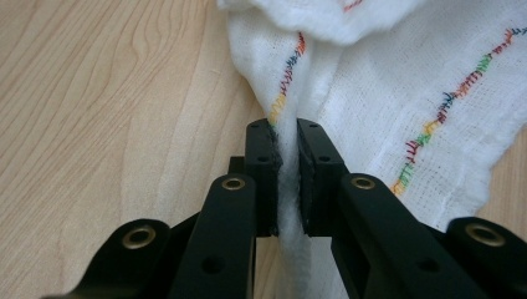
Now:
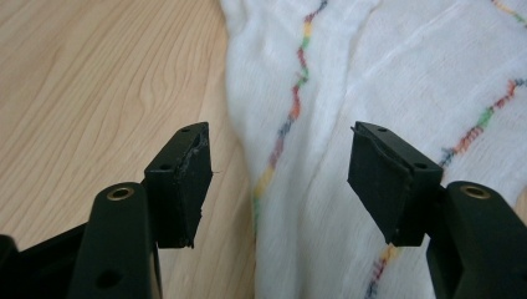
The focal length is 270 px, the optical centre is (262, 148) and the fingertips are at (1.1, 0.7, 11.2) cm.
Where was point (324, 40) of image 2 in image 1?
out of view
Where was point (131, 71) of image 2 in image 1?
[122, 20]
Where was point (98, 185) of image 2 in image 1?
[91, 132]
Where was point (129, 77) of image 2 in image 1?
[120, 26]
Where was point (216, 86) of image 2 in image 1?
[214, 36]
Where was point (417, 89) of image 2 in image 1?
[417, 37]
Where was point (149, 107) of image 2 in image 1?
[143, 56]
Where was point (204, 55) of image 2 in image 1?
[200, 5]
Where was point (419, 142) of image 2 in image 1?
[420, 87]
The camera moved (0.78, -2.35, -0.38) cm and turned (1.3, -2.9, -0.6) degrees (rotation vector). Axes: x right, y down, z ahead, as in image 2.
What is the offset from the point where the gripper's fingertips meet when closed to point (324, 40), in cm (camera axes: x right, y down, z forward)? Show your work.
Match in image 1: out of view, so can't triangulate
Depth ~ 16.0 cm
Right of the camera = (x - centre x) * depth / focal length = (324 - 262) * 16.0 / 270 = 3.7 cm
Down from the camera = (y - centre y) * depth / focal length = (40 - 148) * 16.0 / 270 = -6.4 cm
Offset = (right, down, depth) - fingertips = (3.7, -6.4, 16.0) - (1.1, 0.7, 11.2) = (2.6, -7.1, 4.8) cm
Would closing now pinch that exact spot? no
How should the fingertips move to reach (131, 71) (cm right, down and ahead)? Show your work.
Match in image 1: (122, 20)
Lens distortion: small
Corrected for the turn = (122, 20) rotated by (-1.3, 2.9, 0.6) degrees = (141, 29)
Shift in y = 29 - 71 = -42 px
Pixels from centre = 29 - 148 = -119 px
Depth = (focal length * move down - pixels from centre * move ahead) / shift = (270 * (-2.35) - (-119) * (-0.38)) / (-42) = (-634.5 - 45.22) / (-42) = -679.72 / (-42) = 16.2 cm
Right of the camera = (x - centre x) * depth / focal length = (131 - 262) * 16.2 / 270 = -7.9 cm
Down from the camera = (y - centre y) * depth / focal length = (71 - 148) * 16.2 / 270 = -4.6 cm
Offset = (right, down, depth) - fingertips = (-7.9, -4.6, 16.2) - (1.1, 0.7, 11.2) = (-9.0, -5.3, 5.0) cm
Would closing now pinch that exact spot? no
